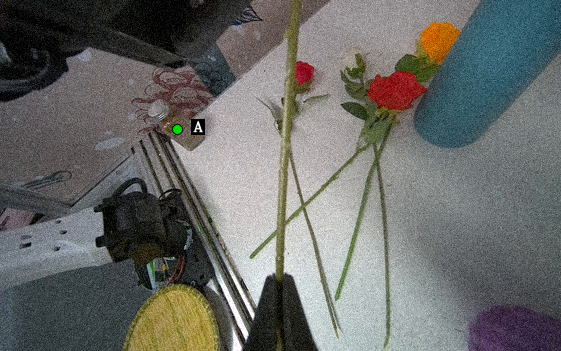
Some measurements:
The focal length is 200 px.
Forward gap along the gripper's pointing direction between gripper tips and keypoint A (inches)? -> 14.0 inches
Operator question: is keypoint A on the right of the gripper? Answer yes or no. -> no
